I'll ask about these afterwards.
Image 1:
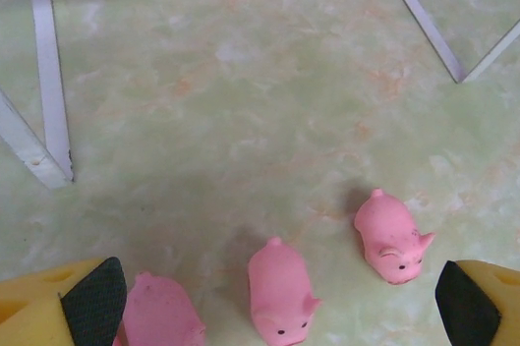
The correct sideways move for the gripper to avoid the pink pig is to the left.
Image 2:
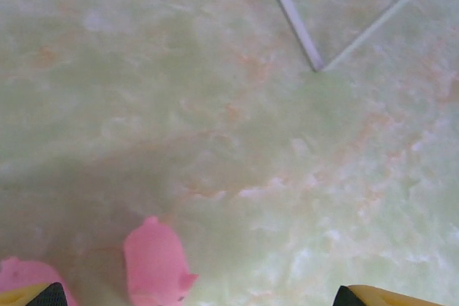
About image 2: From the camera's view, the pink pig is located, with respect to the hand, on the left.
